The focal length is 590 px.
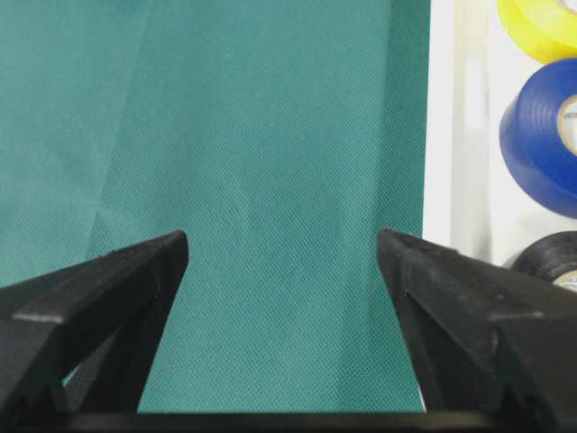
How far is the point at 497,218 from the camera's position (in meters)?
0.263

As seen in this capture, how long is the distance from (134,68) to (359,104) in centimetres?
10.9

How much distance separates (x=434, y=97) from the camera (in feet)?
0.772

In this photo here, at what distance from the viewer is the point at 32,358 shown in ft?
0.265

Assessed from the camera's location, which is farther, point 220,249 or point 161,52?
point 161,52

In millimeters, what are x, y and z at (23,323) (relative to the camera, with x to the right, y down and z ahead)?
(-39, 15, 87)

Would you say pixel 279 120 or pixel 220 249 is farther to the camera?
pixel 279 120

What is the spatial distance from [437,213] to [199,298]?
0.338ft

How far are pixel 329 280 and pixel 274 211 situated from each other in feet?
0.129

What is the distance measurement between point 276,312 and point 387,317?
1.84 inches

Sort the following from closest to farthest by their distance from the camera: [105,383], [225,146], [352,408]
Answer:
[105,383]
[352,408]
[225,146]

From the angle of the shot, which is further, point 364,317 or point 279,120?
point 279,120

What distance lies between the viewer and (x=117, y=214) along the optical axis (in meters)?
0.257

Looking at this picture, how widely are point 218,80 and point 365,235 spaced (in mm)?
102

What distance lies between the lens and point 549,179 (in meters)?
0.250

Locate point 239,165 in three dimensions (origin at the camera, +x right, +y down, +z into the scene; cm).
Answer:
(-2.1, -2.7, 26.7)

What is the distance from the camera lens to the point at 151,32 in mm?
288

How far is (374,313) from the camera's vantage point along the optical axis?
0.248 m

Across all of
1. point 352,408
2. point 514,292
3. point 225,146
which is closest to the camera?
point 514,292

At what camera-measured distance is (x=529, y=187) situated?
0.262m

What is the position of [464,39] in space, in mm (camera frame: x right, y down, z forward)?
(90, -93, 294)

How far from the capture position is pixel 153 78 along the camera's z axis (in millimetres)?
280

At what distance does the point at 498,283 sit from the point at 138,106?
0.212 m
